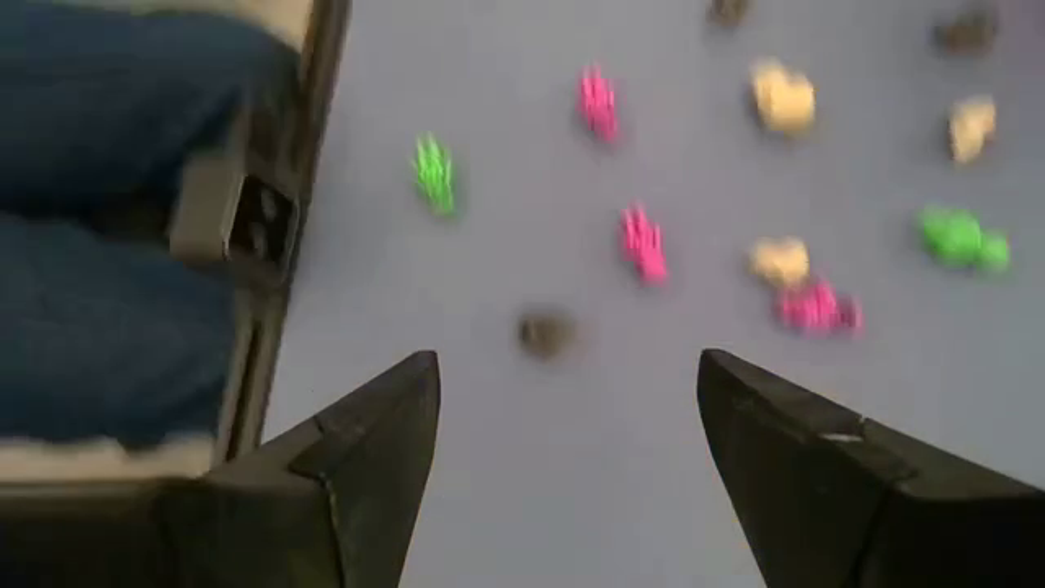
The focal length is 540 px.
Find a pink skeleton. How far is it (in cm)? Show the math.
Pixel: (640, 234)
Endpoints: (635, 204), (649, 283)
Apparent span = sqrt((649 - 635)^2 + (283 - 204)^2) = 80 px
Real span: about 3.8 cm
Distance from the camera = focal length * real span / apparent span = 540 * 3.8 / 80 = 25.6 cm
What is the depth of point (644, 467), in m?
0.23
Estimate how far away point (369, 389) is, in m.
0.09
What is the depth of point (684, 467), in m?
0.23
